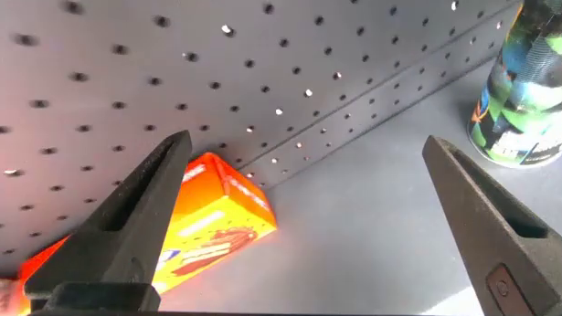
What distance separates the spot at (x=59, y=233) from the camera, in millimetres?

The range from the camera to the spot at (x=59, y=233) is 211 millimetres.

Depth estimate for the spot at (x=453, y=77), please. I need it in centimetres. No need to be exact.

The depth of the spot at (x=453, y=77) is 28 centimetres.

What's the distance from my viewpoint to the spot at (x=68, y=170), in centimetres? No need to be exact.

The spot at (x=68, y=170) has a depth from the camera of 17 centimetres.

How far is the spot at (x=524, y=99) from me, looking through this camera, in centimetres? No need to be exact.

The depth of the spot at (x=524, y=99) is 17 centimetres.

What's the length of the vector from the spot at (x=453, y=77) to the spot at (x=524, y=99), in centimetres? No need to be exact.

The actual distance between the spot at (x=453, y=77) and the spot at (x=524, y=99) is close to 12 centimetres.

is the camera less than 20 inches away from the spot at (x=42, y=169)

Yep

